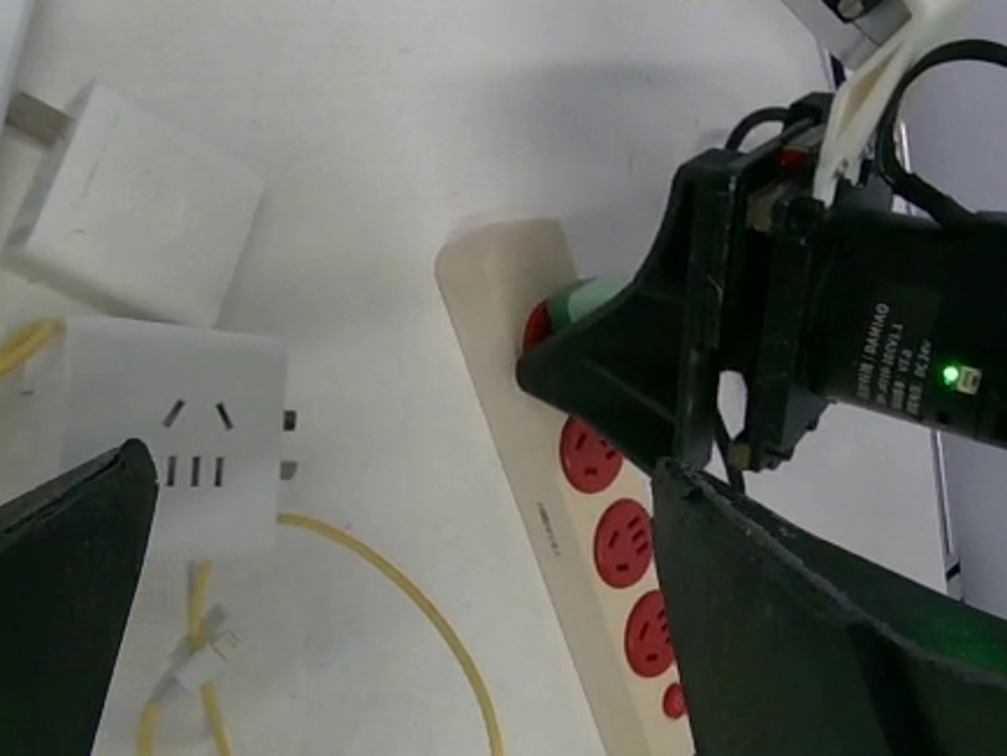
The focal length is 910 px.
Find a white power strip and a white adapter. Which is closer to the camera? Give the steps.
White power strip: pixel (581, 499), depth ≈ 36.1 cm
White adapter: pixel (138, 214), depth ≈ 24.8 cm
Comparison: 24.8 < 36.1
Closer to the camera: white adapter
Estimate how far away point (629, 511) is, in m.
0.376
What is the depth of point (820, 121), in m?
0.272
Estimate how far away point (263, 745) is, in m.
0.302
